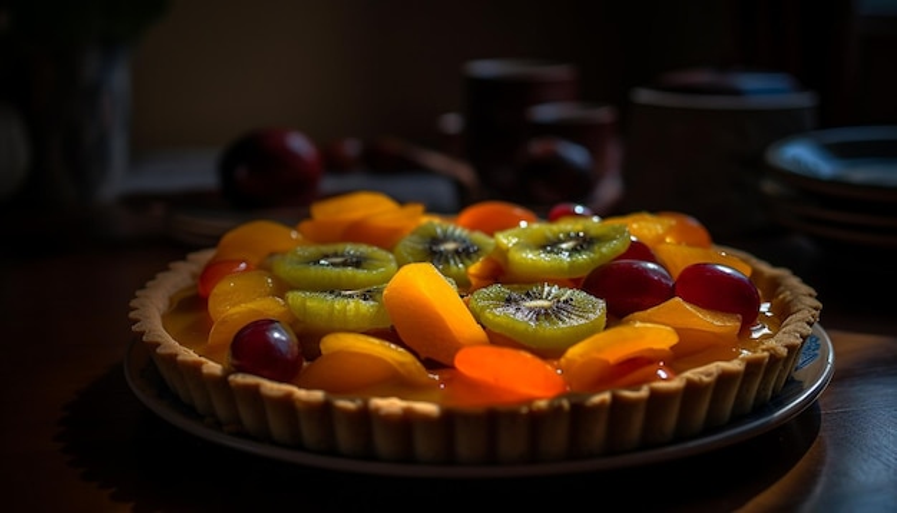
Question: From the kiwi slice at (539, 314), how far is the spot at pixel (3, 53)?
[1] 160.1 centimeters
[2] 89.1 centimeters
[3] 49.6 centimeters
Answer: 3

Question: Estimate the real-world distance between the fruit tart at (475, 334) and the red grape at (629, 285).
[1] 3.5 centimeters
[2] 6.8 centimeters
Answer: 2

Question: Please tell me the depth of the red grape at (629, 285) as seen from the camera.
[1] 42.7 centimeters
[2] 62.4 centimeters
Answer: 2

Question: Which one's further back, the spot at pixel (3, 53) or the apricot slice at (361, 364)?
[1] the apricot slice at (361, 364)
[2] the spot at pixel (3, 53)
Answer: 2

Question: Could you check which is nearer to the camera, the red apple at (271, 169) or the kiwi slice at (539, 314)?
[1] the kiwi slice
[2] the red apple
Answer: 1

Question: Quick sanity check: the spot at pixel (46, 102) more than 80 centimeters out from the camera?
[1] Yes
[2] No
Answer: 1

